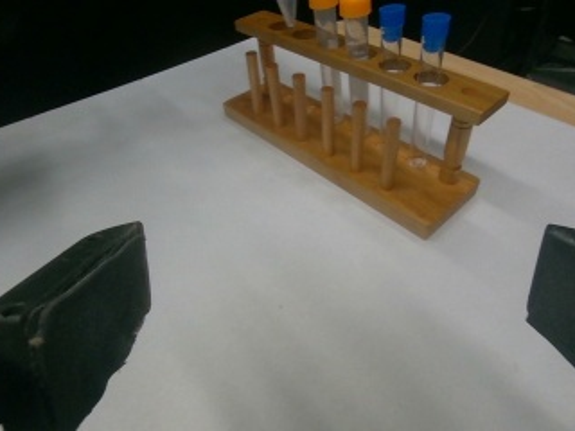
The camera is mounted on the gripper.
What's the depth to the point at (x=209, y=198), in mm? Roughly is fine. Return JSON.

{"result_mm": 316}

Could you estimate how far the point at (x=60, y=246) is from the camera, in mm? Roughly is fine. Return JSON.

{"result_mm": 290}

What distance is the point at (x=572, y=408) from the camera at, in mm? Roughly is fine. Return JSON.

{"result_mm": 187}

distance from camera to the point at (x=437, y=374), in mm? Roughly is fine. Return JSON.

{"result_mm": 204}

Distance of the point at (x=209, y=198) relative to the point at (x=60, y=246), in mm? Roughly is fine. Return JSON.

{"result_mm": 114}

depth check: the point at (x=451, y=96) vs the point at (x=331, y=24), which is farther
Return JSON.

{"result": "point at (x=331, y=24)"}

